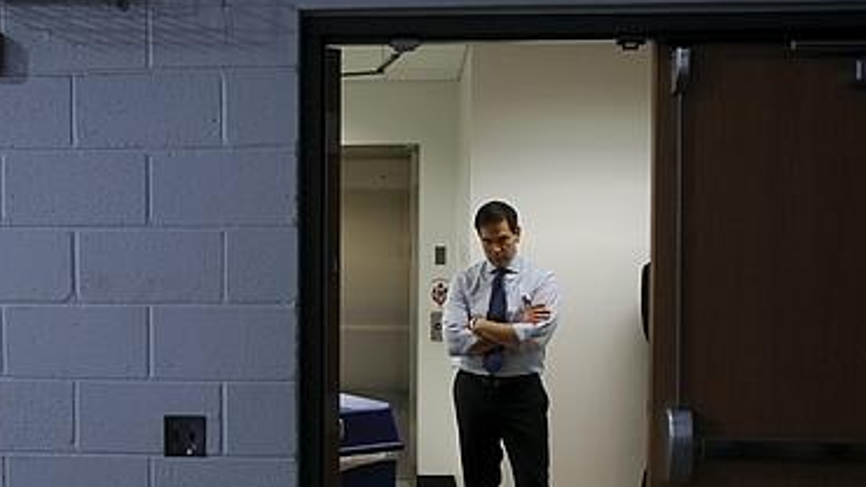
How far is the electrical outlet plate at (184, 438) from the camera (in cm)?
194.2
